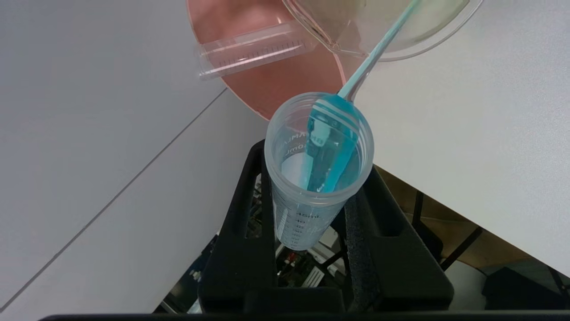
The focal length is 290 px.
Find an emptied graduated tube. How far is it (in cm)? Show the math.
Location: (230, 55)
Edge pixels: (251, 32), (260, 65)
Apparent size = √((260 - 251)² + (65 - 32)²) = 34 px
Physical size ≈ 2.9 cm
Distance from the camera = focal length · physical size / apparent size = 290 · 2.9 / 34 = 24.7 cm
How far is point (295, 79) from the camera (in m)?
0.287
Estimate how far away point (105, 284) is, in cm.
44.1
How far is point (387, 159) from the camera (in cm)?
35.5
